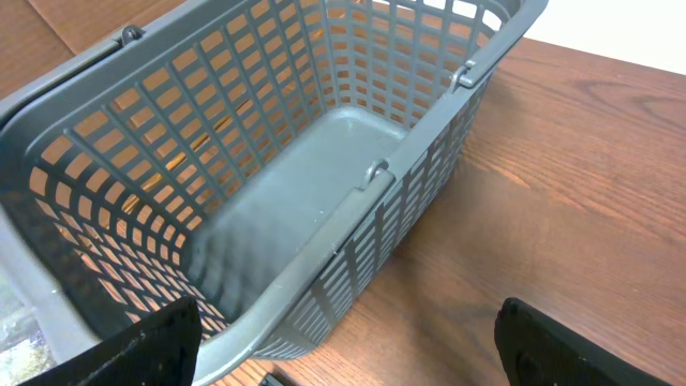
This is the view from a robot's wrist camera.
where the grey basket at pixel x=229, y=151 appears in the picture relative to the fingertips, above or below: Above
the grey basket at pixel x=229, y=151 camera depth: 45.7 cm
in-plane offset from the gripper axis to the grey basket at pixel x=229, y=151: Left by 15.2 cm, down by 8.0 cm
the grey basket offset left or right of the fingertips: Left by 15.2 cm
